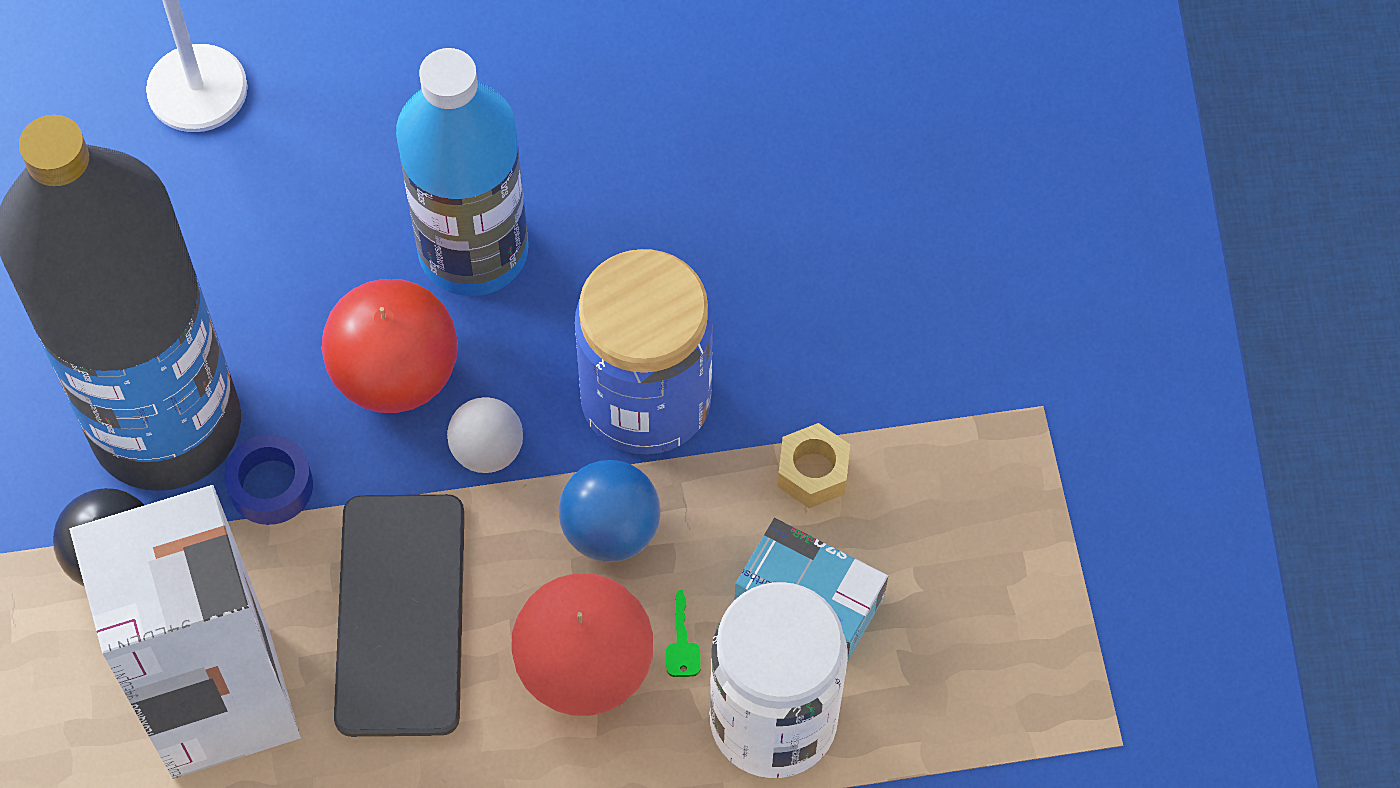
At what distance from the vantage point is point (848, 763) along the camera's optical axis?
1468 mm

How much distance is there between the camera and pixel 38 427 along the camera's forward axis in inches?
61.17

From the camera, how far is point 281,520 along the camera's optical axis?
5.002 feet

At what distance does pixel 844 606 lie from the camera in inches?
57.99

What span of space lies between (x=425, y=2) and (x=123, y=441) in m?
0.37

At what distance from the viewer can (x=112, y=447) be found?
1490 millimetres

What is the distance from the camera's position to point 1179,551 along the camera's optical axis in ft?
5.00

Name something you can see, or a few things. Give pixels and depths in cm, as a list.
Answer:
- box (818,573): 148.1 cm
- phone (400,616): 149.5 cm

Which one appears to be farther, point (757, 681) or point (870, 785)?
point (870, 785)

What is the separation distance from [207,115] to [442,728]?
0.42m

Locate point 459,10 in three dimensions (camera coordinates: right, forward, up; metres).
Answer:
(-0.149, 1.679, 0.238)

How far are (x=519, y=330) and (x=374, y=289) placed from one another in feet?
0.34

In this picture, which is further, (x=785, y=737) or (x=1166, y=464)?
(x=1166, y=464)

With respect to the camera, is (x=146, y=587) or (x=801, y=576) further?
(x=801, y=576)

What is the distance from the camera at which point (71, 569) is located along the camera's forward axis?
1473 mm

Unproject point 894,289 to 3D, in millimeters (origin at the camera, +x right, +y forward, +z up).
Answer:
(115, 1596, 62)

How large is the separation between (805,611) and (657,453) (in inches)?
8.16

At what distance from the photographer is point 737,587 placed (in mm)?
1483
